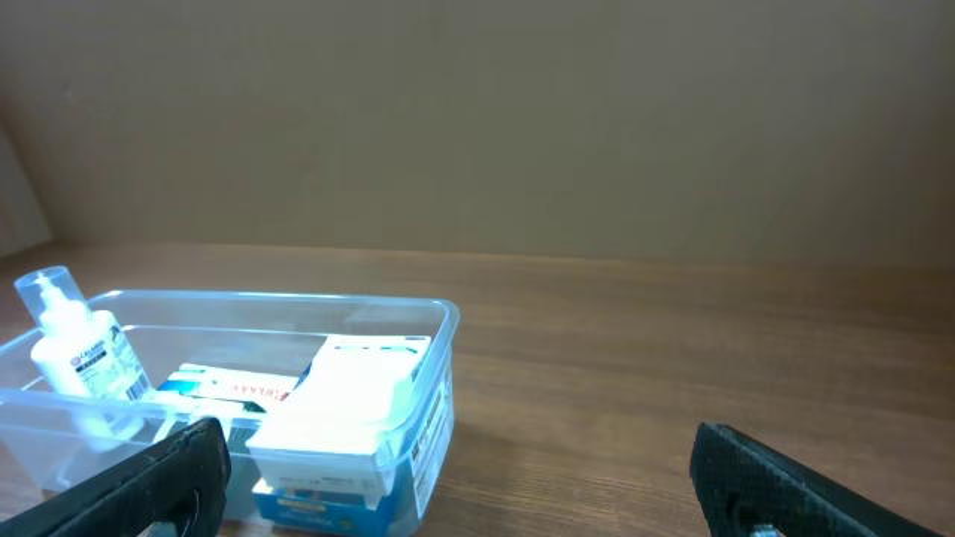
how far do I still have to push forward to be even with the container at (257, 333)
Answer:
0.266 metres.
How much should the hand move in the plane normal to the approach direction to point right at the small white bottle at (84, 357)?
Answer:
0.275 metres to the left; 0.126 metres down.
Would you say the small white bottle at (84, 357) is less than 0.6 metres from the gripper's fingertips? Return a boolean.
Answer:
True
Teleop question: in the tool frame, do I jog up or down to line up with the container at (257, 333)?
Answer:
Down.
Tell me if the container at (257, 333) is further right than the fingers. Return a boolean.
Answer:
False
